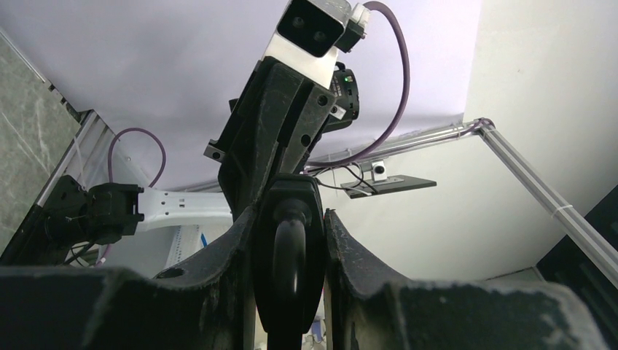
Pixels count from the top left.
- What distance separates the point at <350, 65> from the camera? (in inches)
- About 27.3in.
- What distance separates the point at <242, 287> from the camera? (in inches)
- About 3.2in.
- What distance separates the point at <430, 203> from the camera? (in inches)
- About 59.6in.
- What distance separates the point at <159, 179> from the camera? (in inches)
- About 33.6in.
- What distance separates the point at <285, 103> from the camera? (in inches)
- About 8.8in.
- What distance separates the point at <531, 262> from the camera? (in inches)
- About 94.1in.
